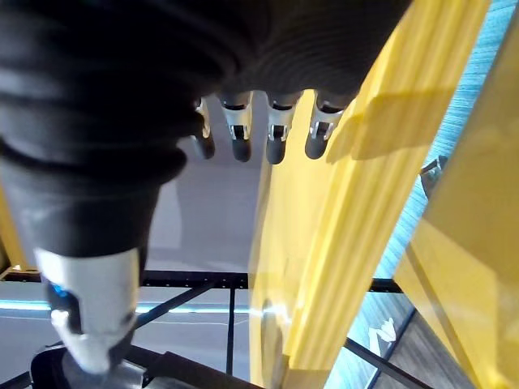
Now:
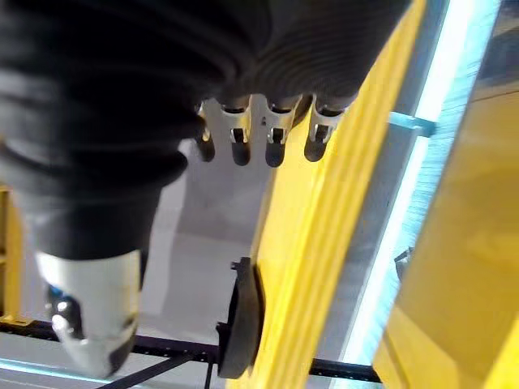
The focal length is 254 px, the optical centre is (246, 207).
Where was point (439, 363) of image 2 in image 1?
[469, 269]
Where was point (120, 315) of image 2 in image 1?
on the gripper
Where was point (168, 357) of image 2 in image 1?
[190, 287]
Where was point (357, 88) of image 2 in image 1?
on the gripper
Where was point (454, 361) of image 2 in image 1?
[488, 267]
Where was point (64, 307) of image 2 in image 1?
on the gripper
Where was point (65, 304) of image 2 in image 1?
on the gripper
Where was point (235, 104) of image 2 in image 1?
on the gripper
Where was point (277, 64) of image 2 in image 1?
on the gripper
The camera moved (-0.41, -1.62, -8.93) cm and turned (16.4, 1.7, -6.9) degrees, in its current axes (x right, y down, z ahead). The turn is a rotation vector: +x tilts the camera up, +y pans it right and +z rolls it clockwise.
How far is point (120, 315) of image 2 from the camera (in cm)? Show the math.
Match in image 1: it moves with the camera, so can't triangulate
Depth by eye ≈ 8.4 cm
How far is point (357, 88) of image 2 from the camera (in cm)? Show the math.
Match in image 1: it moves with the camera, so can't triangulate
Depth by eye ≈ 9.1 cm
